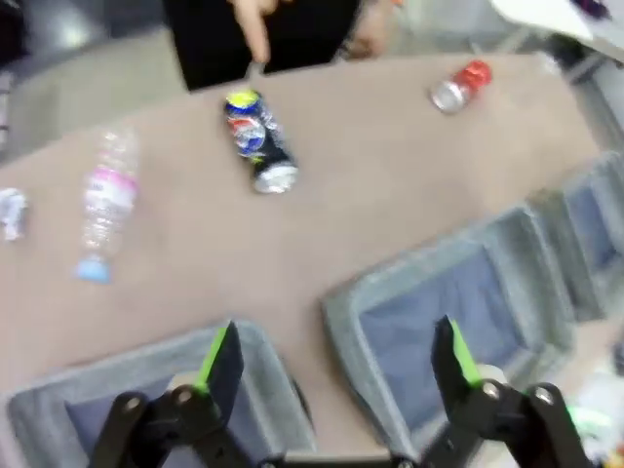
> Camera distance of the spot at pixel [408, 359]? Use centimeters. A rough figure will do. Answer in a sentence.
The distance from the camera to the spot at pixel [408, 359] is 38 centimeters.
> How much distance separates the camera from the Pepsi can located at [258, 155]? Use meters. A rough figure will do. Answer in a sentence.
Along the camera's viewing axis, the Pepsi can located at [258, 155] is 0.36 meters out.
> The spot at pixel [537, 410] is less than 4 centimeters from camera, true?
no
